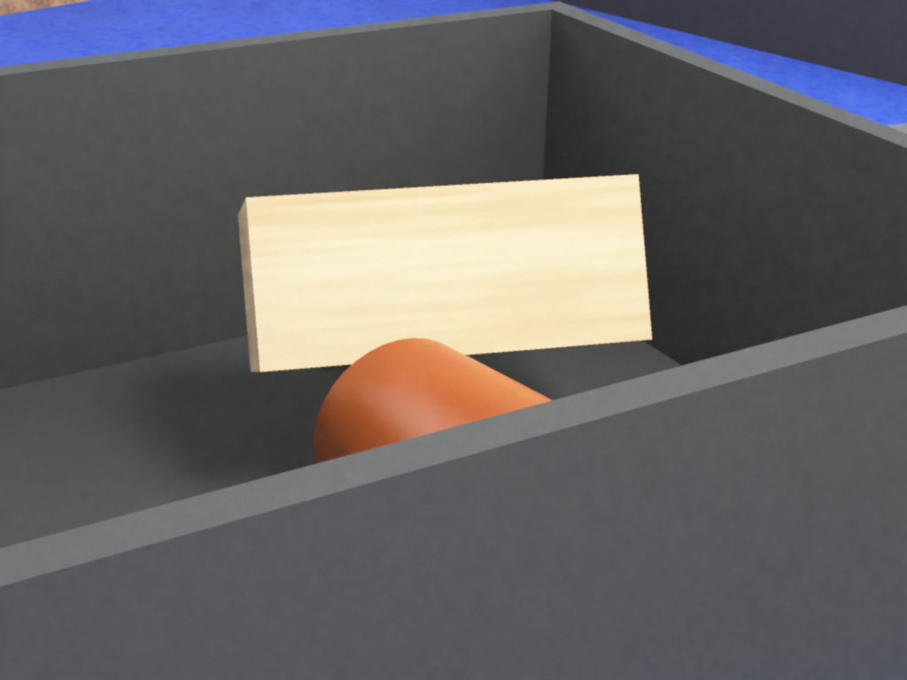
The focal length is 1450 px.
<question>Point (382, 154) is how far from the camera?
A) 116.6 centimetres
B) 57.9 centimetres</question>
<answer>B</answer>
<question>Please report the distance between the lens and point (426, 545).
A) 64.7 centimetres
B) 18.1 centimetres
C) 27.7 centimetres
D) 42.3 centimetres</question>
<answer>C</answer>
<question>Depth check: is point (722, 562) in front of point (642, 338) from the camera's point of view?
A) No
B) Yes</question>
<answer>B</answer>
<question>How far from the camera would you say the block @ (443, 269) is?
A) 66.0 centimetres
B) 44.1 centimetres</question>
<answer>B</answer>
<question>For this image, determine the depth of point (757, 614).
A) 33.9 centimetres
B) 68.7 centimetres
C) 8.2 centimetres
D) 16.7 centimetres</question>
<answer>A</answer>
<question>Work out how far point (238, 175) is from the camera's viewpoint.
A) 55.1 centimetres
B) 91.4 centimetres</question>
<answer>A</answer>
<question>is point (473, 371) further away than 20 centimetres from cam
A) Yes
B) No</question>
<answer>A</answer>
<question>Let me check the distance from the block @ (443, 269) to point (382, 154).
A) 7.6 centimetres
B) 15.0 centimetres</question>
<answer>B</answer>
